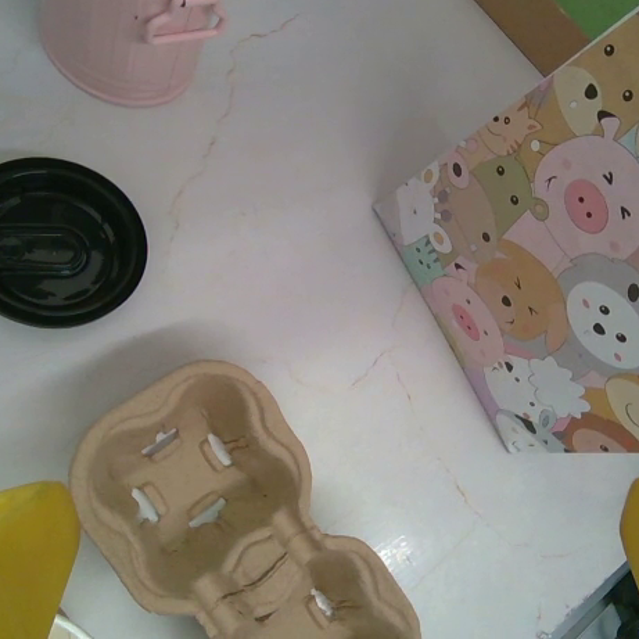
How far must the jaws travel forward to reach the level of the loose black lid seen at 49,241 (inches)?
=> 7.9in
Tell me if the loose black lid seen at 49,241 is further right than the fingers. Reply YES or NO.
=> NO
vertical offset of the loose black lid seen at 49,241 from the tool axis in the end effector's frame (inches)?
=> 0.8in down
